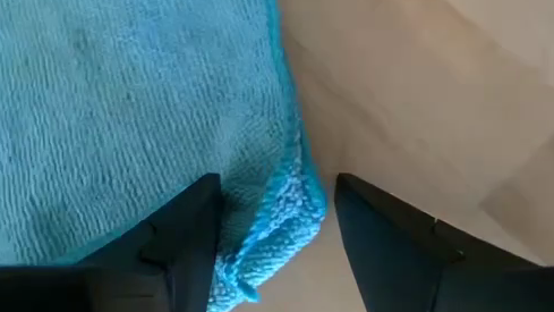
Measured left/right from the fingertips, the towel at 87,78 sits six centimetres left.
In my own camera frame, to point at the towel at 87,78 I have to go up.
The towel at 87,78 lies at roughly twelve centimetres from the camera.
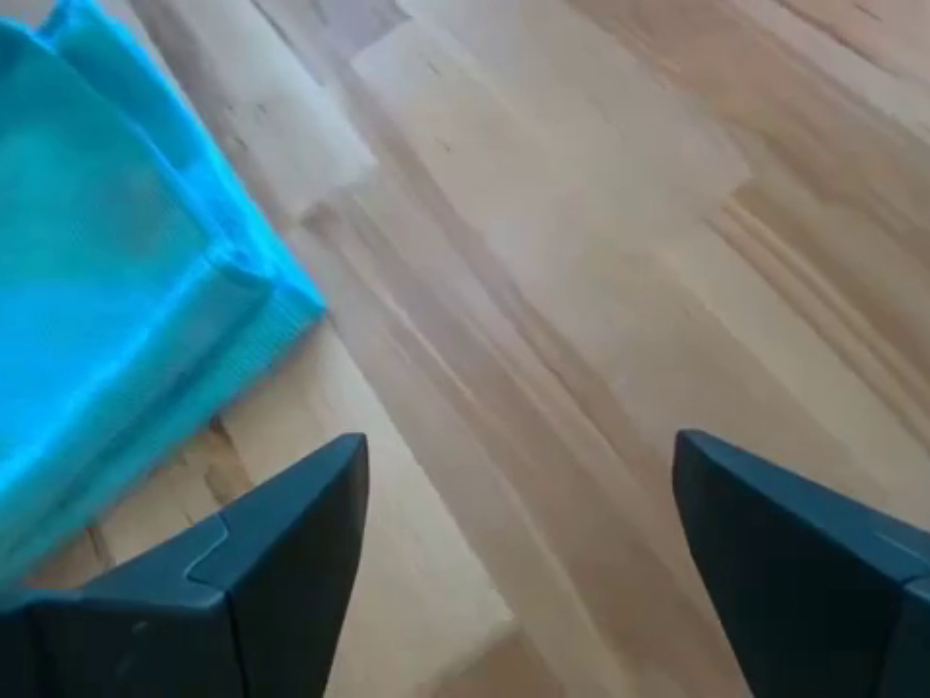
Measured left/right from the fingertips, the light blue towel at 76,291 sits fourteen centimetres left.
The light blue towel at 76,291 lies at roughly twenty-one centimetres from the camera.
